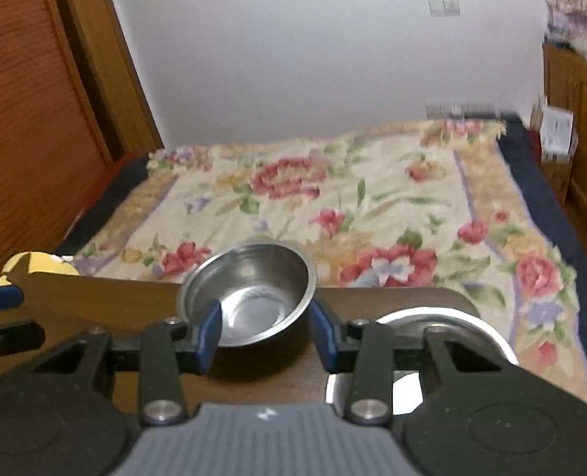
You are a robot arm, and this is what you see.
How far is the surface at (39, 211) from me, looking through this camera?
About 95.0 cm.
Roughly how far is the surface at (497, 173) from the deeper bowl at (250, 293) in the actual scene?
About 87.9 cm.
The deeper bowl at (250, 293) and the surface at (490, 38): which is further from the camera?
The surface at (490, 38).
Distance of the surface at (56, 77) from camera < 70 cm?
No.
